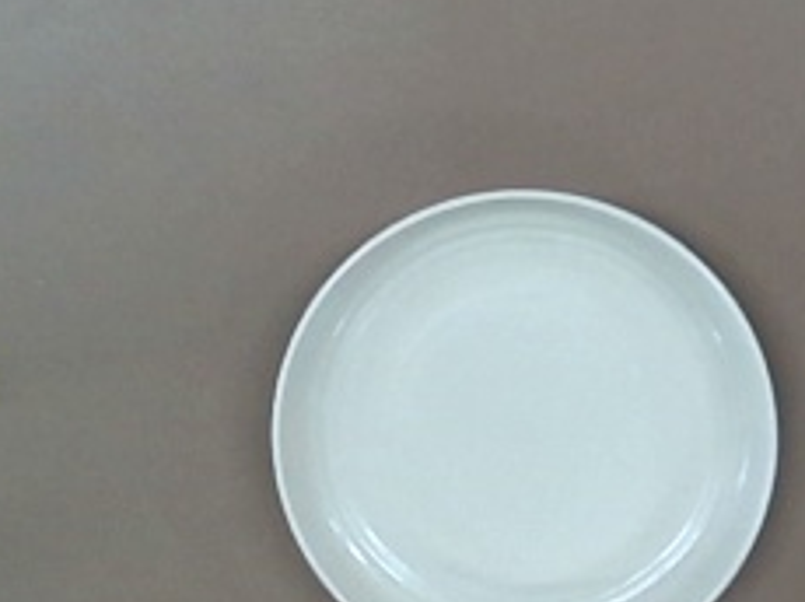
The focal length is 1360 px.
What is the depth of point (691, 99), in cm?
53.5
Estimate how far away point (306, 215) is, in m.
0.546
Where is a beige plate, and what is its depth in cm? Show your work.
Position in the image: (530, 435)
Endpoints: (271, 439), (778, 439)
Size in the image = 778 - 271 = 507 px
Real size ~ 20.0 cm
Distance from the camera = focal length * real size / size in the image = 1360 * 20.0 / 507 = 53.6 cm
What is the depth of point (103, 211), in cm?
54.9
